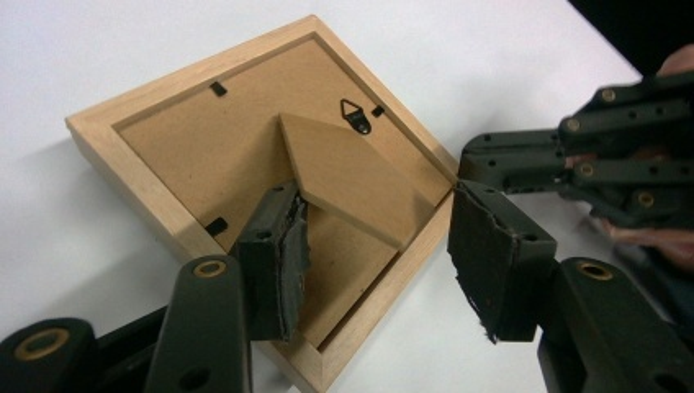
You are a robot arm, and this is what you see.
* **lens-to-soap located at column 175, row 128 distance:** not visible
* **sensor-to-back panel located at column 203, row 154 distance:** 0.13 meters
